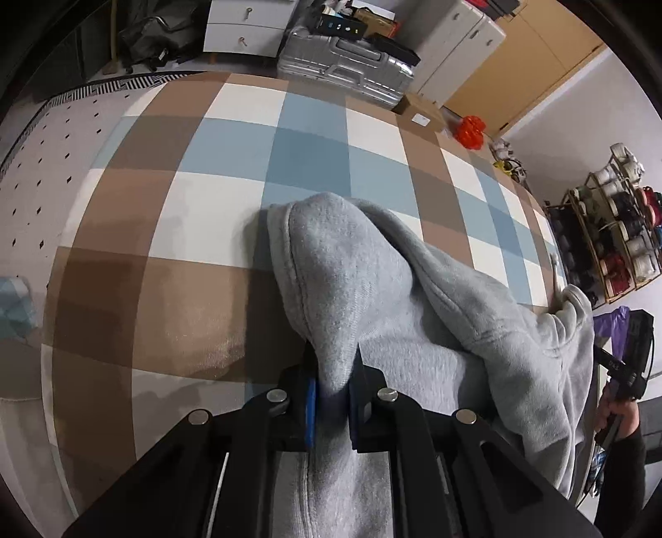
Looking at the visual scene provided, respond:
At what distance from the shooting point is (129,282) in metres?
0.096

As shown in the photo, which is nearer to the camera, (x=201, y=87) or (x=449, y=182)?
(x=201, y=87)

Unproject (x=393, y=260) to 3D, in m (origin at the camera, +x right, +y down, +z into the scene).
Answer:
(0.036, -0.013, 0.142)

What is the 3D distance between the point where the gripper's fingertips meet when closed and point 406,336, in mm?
47

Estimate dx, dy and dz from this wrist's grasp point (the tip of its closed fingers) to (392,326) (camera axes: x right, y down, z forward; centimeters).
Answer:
(3.6, -1.0, 1.1)

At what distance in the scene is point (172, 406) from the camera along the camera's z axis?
8.9 cm

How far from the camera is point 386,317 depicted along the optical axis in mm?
138

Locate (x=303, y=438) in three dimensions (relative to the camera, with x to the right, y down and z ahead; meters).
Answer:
(-0.008, 0.046, 0.066)

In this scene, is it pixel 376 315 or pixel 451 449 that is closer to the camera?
pixel 451 449

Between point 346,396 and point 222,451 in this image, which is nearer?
point 222,451

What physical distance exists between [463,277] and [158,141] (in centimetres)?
21.7

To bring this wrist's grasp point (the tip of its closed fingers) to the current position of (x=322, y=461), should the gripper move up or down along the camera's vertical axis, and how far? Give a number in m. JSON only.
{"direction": "down", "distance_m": 0.047}

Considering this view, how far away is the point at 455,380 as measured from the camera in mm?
142

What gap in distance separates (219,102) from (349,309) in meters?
0.176

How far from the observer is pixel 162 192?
0.359 feet

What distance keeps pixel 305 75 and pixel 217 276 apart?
35.02 inches

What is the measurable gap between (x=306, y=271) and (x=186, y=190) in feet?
0.265

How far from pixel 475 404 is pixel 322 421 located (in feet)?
0.373

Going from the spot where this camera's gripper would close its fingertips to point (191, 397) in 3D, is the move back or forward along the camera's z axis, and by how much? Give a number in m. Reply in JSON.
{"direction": "back", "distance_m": 0.037}

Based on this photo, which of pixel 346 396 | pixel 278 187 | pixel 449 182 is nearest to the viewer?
pixel 346 396

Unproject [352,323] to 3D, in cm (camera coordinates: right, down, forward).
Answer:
(1.0, 1.8, 11.1)

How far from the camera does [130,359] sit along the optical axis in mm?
86

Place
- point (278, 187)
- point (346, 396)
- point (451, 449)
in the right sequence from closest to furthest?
point (451, 449) < point (346, 396) < point (278, 187)

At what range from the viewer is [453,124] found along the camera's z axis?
122.6cm

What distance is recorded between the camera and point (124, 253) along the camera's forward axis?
0.097 meters

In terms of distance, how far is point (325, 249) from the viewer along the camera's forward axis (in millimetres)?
119

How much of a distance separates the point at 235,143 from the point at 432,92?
1.171 m
